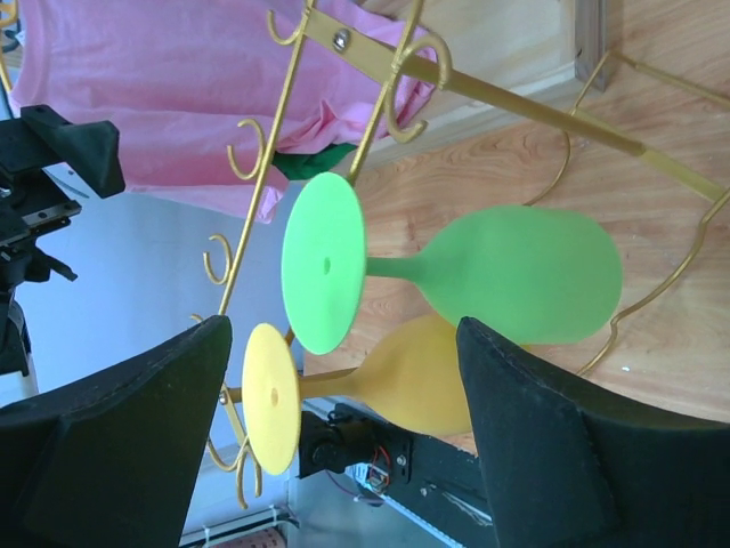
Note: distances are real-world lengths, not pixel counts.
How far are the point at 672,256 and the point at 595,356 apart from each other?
114 millimetres

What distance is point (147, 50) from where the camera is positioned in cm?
56.0

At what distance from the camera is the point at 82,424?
0.072 meters

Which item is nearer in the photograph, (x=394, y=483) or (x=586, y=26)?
(x=586, y=26)

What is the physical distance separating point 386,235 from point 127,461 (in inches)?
24.45

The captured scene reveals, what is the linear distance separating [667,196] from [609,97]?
0.113m

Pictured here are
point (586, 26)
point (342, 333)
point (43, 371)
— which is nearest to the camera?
point (342, 333)

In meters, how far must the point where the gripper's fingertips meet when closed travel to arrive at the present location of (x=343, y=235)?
0.040

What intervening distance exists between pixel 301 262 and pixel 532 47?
1.397ft

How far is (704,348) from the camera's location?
352 millimetres

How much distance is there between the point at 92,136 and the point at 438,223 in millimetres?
410

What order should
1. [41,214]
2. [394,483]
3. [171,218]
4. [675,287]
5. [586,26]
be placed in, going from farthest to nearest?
[171,218], [394,483], [586,26], [675,287], [41,214]

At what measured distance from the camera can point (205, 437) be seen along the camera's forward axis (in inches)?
5.11

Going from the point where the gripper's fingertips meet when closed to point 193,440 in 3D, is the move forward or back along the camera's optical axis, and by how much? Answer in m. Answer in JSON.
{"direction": "back", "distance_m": 0.029}

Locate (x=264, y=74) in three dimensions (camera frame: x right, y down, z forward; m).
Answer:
(-0.147, -0.296, 0.666)

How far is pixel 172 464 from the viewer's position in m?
0.107

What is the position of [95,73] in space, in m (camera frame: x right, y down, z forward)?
(-0.318, -0.235, 0.524)

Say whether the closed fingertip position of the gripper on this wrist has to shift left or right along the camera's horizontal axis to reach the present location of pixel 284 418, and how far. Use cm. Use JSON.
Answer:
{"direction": "left", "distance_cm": 3.1}

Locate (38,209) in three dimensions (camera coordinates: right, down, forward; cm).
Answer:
(-25.7, -4.9, 34.9)

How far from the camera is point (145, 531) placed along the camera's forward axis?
94 mm

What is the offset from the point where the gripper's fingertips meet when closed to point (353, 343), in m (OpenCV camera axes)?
(-0.008, 0.104, 0.614)

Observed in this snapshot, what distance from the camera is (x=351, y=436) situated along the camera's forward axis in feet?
2.185

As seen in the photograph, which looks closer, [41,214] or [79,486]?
[79,486]

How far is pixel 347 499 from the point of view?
0.765 meters

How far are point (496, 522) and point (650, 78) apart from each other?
42.5 cm

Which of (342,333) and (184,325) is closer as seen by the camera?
(342,333)

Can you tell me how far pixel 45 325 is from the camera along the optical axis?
2.353 ft
